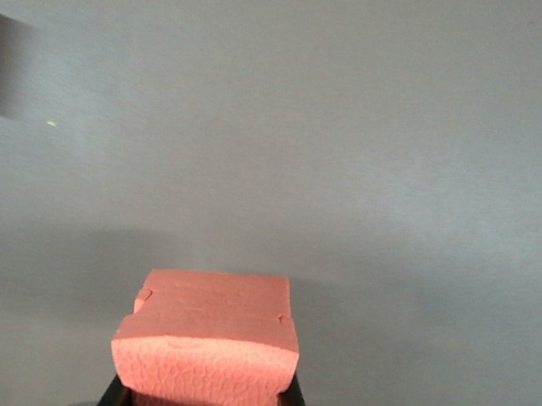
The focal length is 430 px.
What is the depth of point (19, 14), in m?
0.267
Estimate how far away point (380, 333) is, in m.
0.306
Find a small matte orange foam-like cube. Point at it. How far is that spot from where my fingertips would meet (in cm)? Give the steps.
Where the fingertips would meet: pixel (208, 400), depth ≈ 16.4 cm
Small matte orange foam-like cube: pixel (205, 350), depth ≈ 13.1 cm
Forward = object depth − fingertip depth = 13.1 − 16.4 = -3.3 cm
Right of the fingertips ≈ 0.1 cm
Down from the fingertips ≈ -2.8 cm
Total distance = √(forward² + right² + down²) = √((-3.3)² + 0.1² + (-2.8)²) = 4.3 cm
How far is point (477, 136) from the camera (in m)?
0.288
